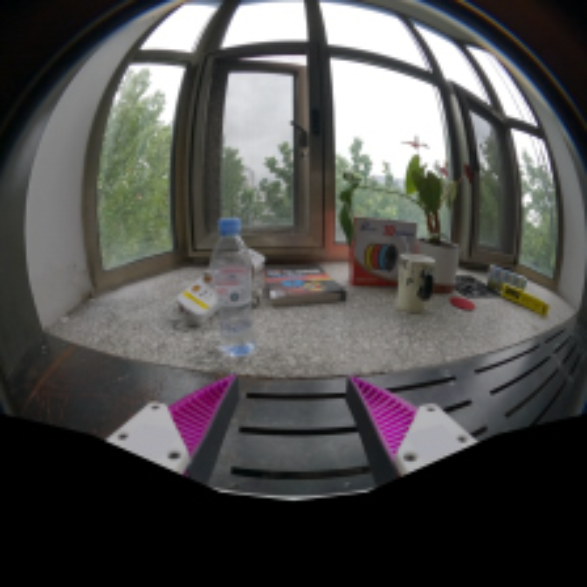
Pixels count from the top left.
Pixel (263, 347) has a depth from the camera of 390mm.
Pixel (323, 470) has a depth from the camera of 173mm.
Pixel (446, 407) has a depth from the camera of 227mm.
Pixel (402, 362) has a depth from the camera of 334mm.
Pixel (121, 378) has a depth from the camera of 269mm.
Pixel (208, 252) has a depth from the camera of 892mm.
